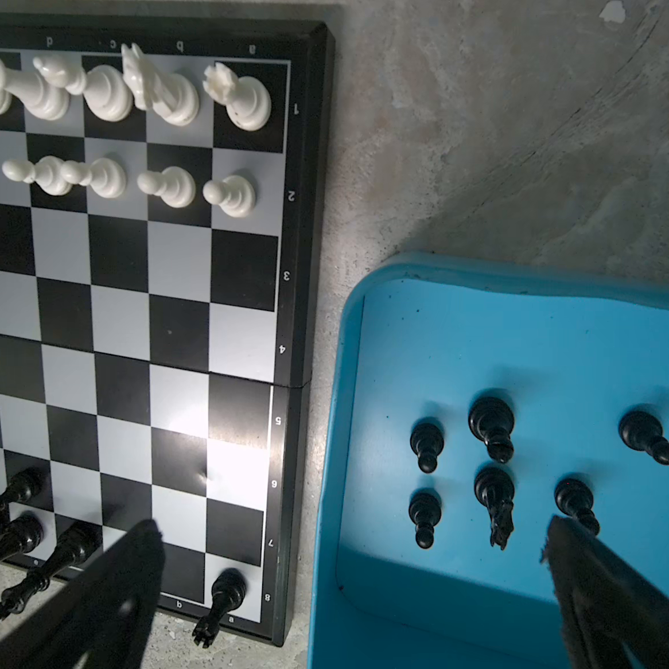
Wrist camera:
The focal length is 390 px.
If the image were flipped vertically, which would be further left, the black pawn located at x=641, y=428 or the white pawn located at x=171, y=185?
the white pawn
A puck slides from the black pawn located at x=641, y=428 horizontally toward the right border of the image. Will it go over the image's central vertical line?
no
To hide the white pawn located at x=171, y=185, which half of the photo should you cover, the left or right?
left
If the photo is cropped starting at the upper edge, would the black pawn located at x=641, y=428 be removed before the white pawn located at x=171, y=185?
no
